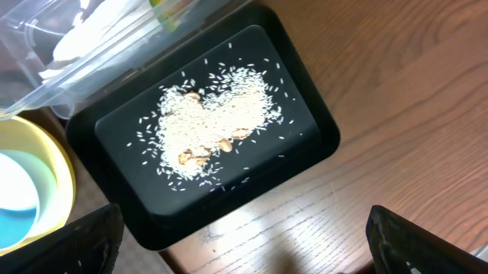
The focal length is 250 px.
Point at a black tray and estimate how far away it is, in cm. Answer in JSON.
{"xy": [165, 213], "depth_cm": 33.0}
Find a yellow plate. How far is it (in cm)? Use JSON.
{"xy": [24, 137], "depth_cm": 30.8}
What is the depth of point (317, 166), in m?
0.32
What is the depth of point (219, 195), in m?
0.33
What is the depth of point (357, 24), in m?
0.30
